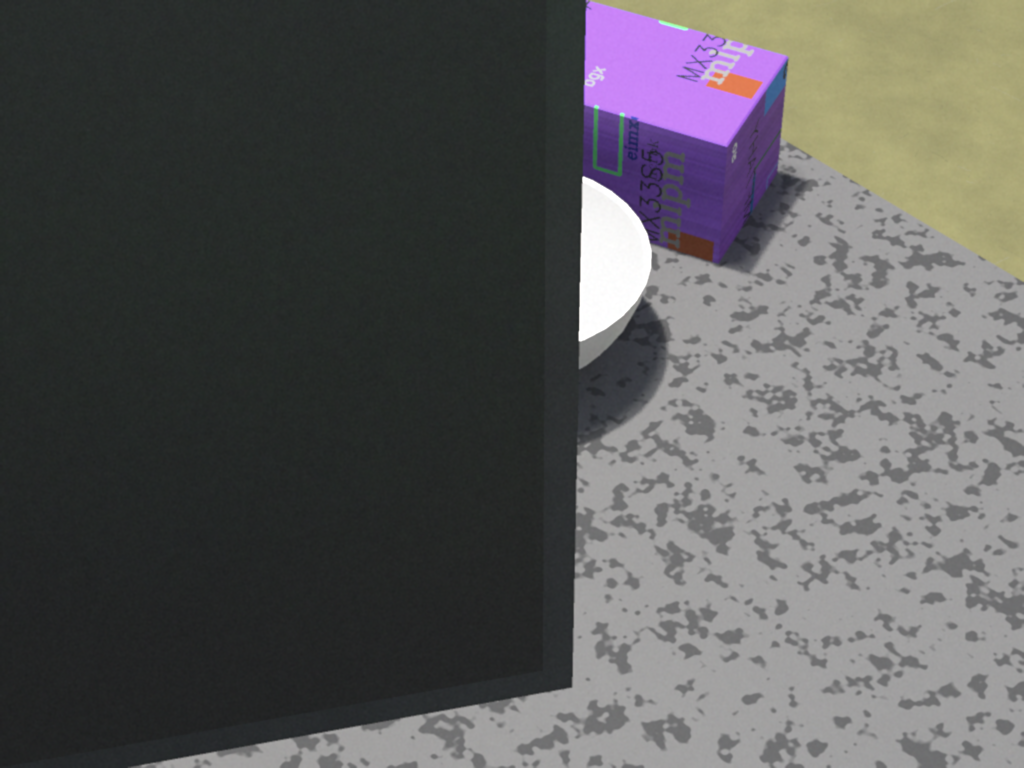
Q: Give an estimate of the distance between pixel (x=429, y=79) and pixel (x=974, y=193). I need it in inches. No need to be exact. Digits only.
A: 66
Q: What's the camera depth reading for pixel (x=974, y=193) in inches? No need to be exact. Digits only.
A: 83
Q: What's the as-the-crow-flies distance from pixel (x=592, y=160) to pixel (x=74, y=685) in inches? No need to be exact. Digits only.
A: 18
Q: Tell me the distance from the camera to pixel (x=592, y=160). I need it in inches. No need to be exact. Digits only.
A: 40
Q: Which one is closer up, pixel (x=544, y=421) or pixel (x=429, y=79)?
A: pixel (x=429, y=79)
